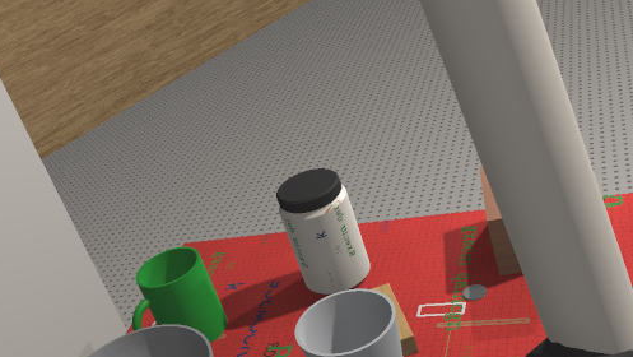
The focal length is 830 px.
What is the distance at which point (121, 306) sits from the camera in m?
2.639

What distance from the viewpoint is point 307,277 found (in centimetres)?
89.9

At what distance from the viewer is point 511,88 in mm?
475

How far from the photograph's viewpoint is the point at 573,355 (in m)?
0.530

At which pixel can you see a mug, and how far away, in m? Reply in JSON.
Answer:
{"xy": [180, 295], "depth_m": 0.853}

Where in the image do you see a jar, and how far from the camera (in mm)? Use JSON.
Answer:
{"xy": [322, 231], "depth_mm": 858}

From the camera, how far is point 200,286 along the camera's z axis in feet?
2.844

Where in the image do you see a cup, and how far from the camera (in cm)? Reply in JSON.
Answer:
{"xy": [350, 332], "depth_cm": 72.9}

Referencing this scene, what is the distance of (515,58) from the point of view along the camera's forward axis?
470 mm

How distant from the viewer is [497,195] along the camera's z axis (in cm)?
51.7

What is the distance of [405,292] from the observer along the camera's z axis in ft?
2.848
